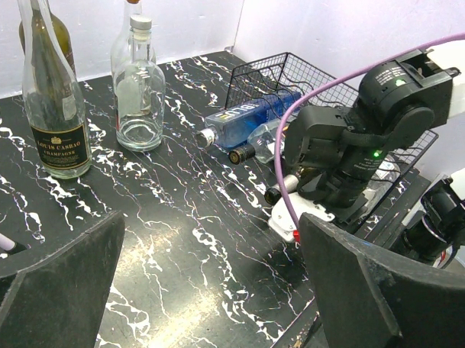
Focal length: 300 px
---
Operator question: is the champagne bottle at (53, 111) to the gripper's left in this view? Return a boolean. True
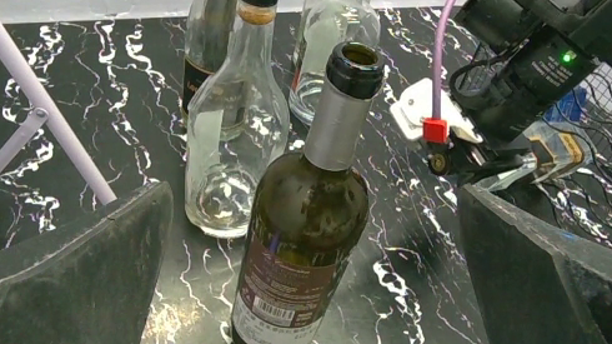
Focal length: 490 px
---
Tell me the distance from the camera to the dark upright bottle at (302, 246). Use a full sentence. Seen from the camera, the dark upright bottle at (302, 246) lies at a depth of 0.29 m.
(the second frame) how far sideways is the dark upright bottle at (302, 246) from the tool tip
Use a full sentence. Measured left/right from the fingertips, the dark upright bottle at (302, 246) sits 0.01 m left.
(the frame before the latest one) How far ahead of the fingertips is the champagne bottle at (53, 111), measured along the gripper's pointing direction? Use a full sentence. Along where the gripper points, the separation between its tips and the champagne bottle at (53, 111) is 0.27 m.
